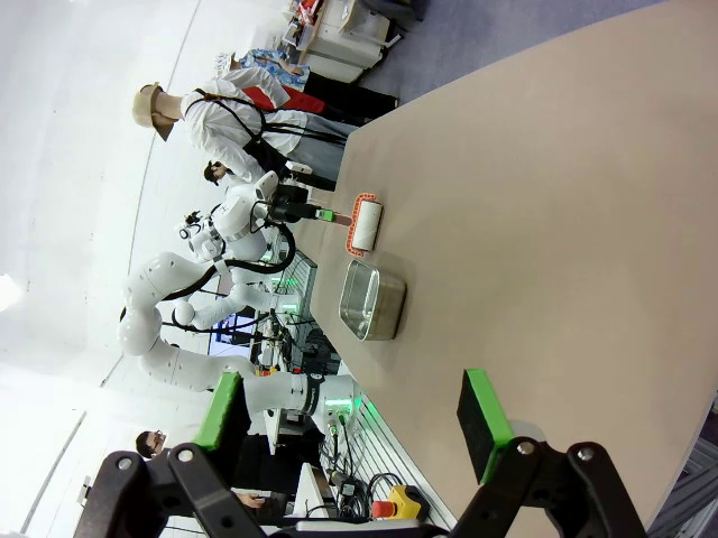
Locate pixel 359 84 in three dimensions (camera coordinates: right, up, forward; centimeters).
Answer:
(-2.1, 235.3, 464.2)

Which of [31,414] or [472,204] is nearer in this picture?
[472,204]

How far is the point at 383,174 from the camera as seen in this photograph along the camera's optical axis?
2.954ft

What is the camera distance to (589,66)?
353 millimetres

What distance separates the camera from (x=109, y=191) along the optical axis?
3960 mm

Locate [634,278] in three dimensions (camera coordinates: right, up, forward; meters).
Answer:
(0.228, -0.003, 0.286)

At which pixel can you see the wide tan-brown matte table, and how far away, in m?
[540, 224], 0.409 m

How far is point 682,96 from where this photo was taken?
0.243 metres

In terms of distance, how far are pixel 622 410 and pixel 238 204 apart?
91.8 cm

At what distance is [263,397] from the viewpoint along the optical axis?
1.074 metres

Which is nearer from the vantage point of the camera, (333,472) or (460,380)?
(460,380)

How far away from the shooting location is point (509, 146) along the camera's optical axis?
47.8 centimetres

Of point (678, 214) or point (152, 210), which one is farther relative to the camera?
point (152, 210)

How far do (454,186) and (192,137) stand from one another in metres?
1.241

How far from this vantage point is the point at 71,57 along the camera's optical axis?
11.354ft

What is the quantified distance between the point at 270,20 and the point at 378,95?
2.025m

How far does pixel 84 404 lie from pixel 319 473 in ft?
10.926

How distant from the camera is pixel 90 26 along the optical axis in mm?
3459
